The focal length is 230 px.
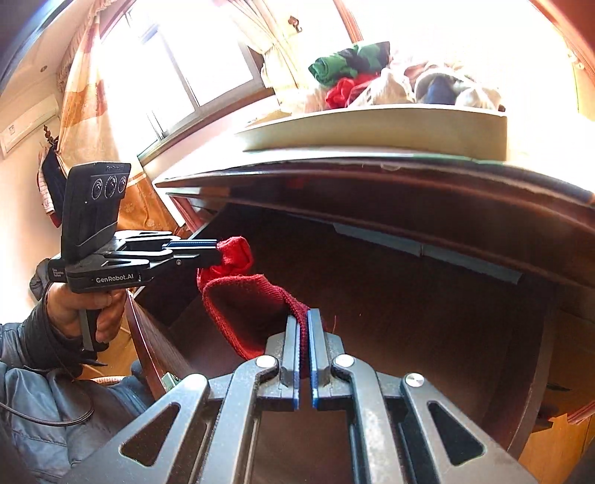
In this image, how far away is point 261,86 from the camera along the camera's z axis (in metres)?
1.060

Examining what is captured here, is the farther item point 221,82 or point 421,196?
point 221,82

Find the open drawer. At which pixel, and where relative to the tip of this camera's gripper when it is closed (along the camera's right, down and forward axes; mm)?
(408,297), offset (124, 10, 111)

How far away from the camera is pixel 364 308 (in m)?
0.251

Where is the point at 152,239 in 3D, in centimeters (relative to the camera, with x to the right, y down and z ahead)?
(-15.3, -1.8, 20.1)

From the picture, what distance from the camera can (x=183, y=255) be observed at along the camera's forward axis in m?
0.182

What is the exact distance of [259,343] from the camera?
0.122 meters

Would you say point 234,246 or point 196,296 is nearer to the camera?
point 234,246

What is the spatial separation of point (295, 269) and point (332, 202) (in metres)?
0.170

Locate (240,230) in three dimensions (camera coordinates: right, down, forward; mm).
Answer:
(-108, -48, 399)

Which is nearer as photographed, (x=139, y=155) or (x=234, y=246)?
(x=234, y=246)

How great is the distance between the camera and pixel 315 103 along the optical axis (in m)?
0.284

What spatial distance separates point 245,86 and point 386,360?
4.954 feet

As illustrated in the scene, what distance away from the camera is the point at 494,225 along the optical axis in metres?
0.091

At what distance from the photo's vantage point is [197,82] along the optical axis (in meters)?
1.170

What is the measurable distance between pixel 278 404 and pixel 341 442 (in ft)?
0.496

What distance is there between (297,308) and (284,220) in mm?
330

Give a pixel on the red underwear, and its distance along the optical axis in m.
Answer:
(245, 309), 0.120 m

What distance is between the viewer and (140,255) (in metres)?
0.153
